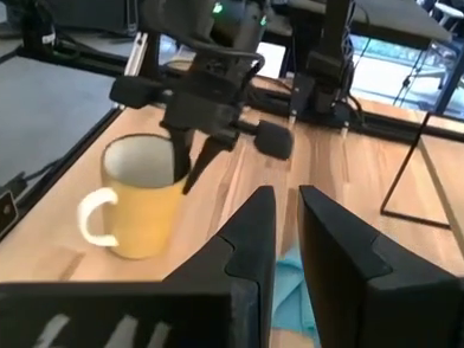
**Question:** Width across the cream mug at <137, 198>, please. In m, please.
**Answer:** The estimated width of the cream mug at <137, 198> is 0.084 meters.

**Question:** What's the distance to the cream mug at <137, 198> from the camera position? In m, please.
**Answer:** Looking through the camera, the cream mug at <137, 198> is about 0.377 meters away.

**Question:** Please compute the straight-line distance between the cream mug at <137, 198> and the handle at <103, 195>. In m, please.
**Answer:** Measured in 3D, the distance from the cream mug at <137, 198> to the handle at <103, 195> is 0.034 meters.

**Question:** Please tell me the depth of the handle at <103, 195> as seen from the camera. In m, please.
**Answer:** From the lens, the handle at <103, 195> is about 0.376 meters away.

